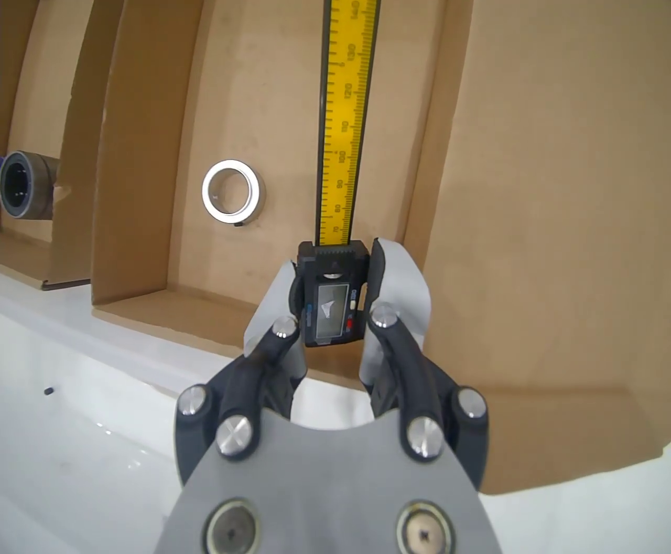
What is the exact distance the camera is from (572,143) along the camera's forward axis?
0.419ft

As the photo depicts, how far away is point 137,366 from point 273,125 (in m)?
0.264

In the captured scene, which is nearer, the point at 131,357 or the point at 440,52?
the point at 440,52

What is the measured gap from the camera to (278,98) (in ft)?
0.638

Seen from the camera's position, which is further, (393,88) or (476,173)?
(393,88)

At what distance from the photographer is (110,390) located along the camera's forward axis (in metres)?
0.250

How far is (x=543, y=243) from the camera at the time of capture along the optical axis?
134 mm

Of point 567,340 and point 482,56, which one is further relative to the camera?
point 567,340

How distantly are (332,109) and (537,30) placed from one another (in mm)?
131

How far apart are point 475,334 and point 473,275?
34mm

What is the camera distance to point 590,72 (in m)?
0.123

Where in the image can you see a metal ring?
(233, 195)

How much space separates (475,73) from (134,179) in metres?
0.234

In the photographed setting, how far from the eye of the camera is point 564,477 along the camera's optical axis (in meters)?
0.115

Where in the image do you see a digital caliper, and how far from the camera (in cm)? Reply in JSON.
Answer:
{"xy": [346, 132], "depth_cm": 8.8}

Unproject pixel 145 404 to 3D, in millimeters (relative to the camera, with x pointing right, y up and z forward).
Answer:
(-196, -142, 244)

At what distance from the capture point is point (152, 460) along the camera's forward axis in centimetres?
25.0

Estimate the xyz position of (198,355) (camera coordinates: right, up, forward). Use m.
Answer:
(-0.127, -0.083, 0.228)

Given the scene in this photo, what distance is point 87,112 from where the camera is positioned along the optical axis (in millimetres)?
167
